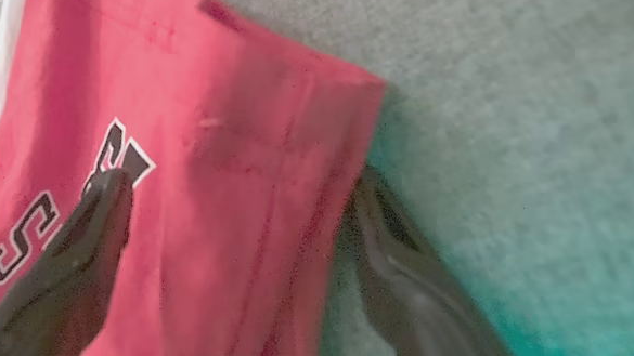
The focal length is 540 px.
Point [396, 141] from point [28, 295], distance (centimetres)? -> 6 centimetres
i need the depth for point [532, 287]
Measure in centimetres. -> 8 centimetres
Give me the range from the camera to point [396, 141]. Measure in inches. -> 4 inches
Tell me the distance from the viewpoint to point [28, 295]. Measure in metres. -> 0.07 metres
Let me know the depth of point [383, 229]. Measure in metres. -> 0.09 metres
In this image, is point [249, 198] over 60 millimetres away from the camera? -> yes
